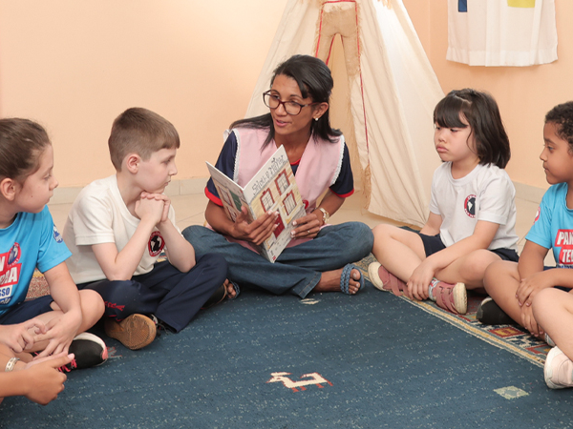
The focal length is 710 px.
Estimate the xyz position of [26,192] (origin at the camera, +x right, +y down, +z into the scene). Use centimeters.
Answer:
(-50, -4, 138)

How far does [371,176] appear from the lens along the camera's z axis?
9.55ft

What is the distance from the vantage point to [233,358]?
4.95 ft

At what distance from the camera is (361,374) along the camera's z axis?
4.68 feet

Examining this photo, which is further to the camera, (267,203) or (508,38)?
(508,38)

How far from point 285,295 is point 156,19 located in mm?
1900

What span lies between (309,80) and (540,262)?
29.3 inches

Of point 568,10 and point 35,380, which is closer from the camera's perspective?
point 35,380

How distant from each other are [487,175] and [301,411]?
90cm

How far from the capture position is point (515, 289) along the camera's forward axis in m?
1.65

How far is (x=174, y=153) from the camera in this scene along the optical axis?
1704mm

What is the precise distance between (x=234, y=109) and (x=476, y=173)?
191 cm

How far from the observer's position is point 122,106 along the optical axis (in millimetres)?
3359

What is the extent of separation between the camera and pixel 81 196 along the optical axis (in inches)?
64.2

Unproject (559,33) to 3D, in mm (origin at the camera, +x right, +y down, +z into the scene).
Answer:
(1132, -752, 2948)

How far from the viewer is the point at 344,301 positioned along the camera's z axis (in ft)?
6.19

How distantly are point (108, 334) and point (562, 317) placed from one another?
3.23 ft

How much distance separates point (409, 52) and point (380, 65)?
186 millimetres

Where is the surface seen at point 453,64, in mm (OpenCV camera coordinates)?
(827, -747, 3524)

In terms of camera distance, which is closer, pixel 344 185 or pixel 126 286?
pixel 126 286

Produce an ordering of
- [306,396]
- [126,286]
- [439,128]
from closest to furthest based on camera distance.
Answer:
1. [306,396]
2. [126,286]
3. [439,128]

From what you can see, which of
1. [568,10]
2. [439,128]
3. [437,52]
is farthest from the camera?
[437,52]

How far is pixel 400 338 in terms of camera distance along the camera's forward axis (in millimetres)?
1615
